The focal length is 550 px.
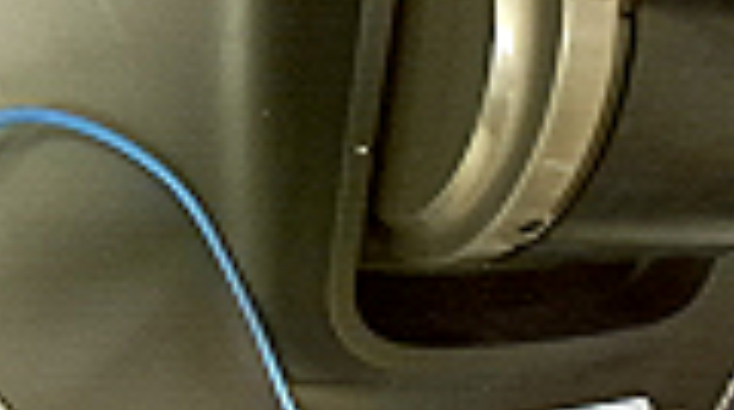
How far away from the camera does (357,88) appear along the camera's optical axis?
171 mm

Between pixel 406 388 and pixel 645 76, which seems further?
pixel 406 388

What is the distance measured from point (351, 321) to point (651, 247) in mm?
105

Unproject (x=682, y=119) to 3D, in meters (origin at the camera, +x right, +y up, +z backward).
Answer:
(0.082, 0.022, -0.149)

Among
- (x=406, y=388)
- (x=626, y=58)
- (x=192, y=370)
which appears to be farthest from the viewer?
(x=406, y=388)

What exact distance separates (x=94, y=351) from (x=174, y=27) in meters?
0.112

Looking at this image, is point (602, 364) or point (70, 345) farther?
point (602, 364)

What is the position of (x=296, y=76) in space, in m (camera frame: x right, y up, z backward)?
(-0.024, 0.043, -0.185)

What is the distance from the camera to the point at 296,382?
210 mm

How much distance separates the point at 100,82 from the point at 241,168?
2.04 inches

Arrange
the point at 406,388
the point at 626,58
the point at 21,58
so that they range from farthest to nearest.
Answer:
1. the point at 406,388
2. the point at 21,58
3. the point at 626,58

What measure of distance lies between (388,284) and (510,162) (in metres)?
0.128

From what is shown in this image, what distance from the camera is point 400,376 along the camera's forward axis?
230 millimetres

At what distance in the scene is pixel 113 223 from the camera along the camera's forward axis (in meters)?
0.177

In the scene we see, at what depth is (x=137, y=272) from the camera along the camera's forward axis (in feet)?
0.597

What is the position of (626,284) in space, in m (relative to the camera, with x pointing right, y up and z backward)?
(0.139, -0.043, -0.299)

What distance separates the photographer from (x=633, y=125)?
14.2cm

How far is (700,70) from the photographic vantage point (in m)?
0.147

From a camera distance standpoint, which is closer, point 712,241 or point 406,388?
point 712,241

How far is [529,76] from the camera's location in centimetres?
13.4

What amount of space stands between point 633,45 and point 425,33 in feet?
0.181

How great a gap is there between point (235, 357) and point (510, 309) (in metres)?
0.135

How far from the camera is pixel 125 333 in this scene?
182 mm
